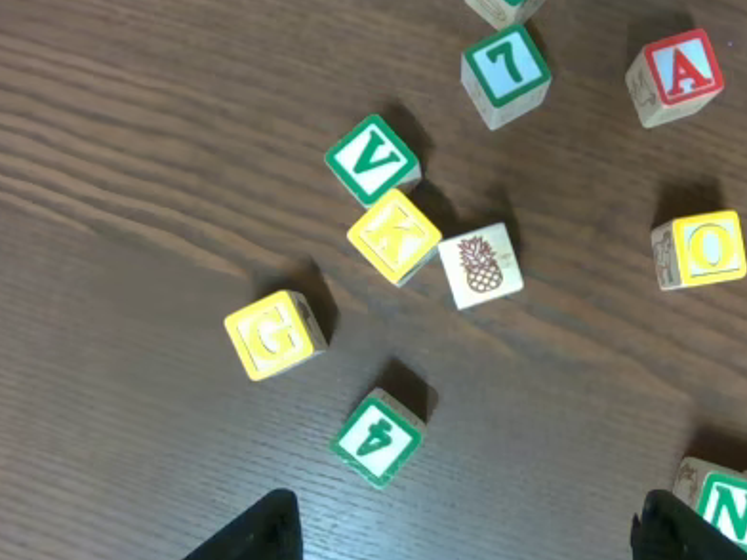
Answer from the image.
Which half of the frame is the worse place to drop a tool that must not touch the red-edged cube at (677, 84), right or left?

right

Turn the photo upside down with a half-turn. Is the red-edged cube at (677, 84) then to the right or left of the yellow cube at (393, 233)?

left

